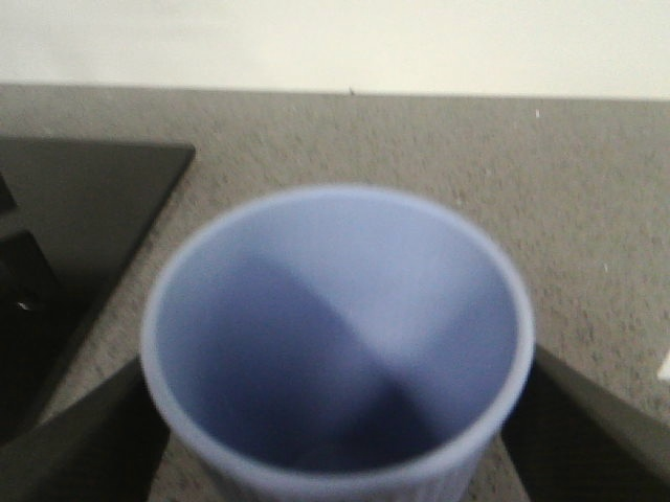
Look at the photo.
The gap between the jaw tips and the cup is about 31 mm.
